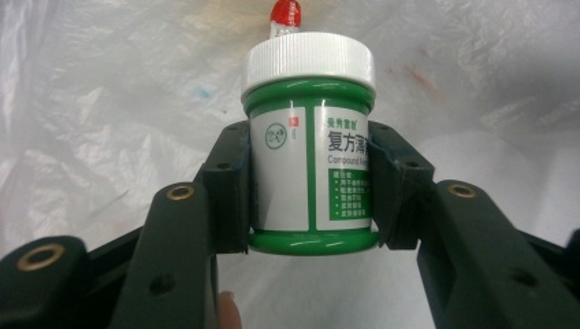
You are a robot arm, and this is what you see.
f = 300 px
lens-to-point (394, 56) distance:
22 centimeters
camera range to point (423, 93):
20 centimeters
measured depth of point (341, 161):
9 centimeters
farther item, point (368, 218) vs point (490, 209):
point (368, 218)
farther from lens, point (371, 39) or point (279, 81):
point (371, 39)
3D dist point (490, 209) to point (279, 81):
6 centimeters
